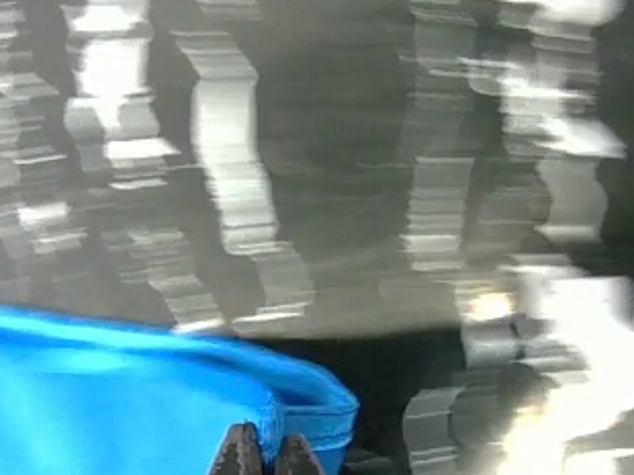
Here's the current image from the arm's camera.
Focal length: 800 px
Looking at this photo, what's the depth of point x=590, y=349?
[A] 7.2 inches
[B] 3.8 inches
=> A
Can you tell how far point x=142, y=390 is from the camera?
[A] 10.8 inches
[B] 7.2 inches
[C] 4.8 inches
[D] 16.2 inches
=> A
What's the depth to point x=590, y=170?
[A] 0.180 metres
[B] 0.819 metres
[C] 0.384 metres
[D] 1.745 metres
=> A
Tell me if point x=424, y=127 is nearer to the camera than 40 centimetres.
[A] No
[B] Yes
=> B
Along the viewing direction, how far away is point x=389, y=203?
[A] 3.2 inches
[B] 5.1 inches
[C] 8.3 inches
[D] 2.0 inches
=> C
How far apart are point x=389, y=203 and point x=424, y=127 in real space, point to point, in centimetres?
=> 2.1 centimetres
